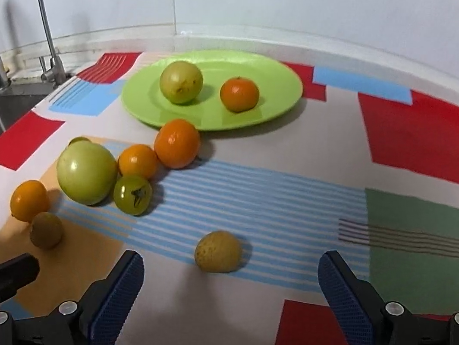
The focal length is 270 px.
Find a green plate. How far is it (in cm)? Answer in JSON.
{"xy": [270, 107], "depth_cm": 27.2}
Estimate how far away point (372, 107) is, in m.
0.309
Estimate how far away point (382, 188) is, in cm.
21.0
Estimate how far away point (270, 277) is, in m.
0.157
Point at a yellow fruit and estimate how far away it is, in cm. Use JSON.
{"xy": [217, 251], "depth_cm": 14.8}
